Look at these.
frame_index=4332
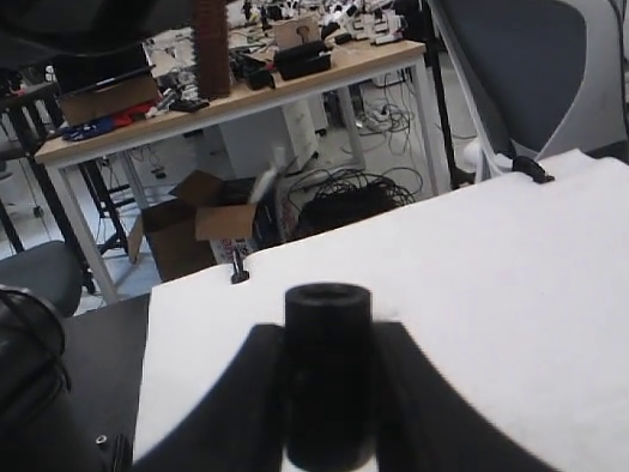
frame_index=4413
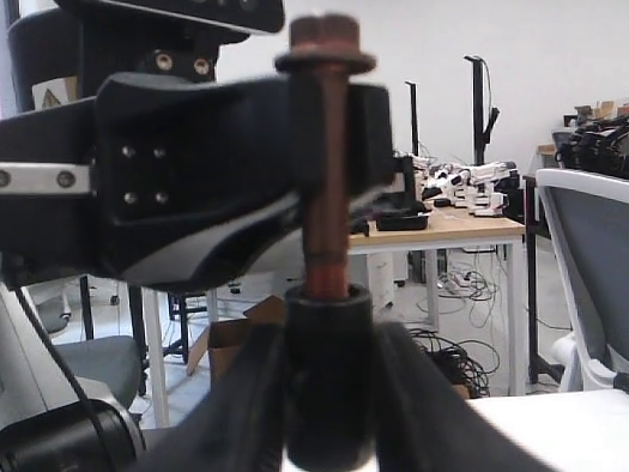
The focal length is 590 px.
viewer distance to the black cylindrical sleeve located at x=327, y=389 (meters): 0.1
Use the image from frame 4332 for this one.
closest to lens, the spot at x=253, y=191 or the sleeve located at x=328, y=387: sleeve located at x=328, y=387
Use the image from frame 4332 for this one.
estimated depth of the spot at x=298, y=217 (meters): 2.2
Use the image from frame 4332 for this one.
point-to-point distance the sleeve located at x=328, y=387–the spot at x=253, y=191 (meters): 1.9
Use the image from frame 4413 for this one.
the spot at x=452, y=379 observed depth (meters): 2.0
